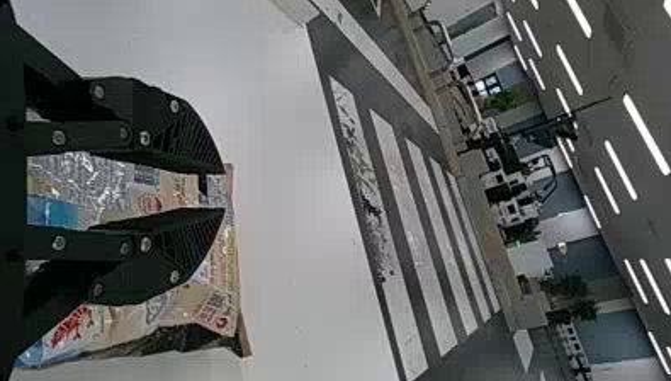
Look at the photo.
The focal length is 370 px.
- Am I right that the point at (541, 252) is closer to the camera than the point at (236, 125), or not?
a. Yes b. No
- b
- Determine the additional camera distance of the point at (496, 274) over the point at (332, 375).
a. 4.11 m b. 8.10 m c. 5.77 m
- c
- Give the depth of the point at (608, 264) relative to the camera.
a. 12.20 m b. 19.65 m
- a
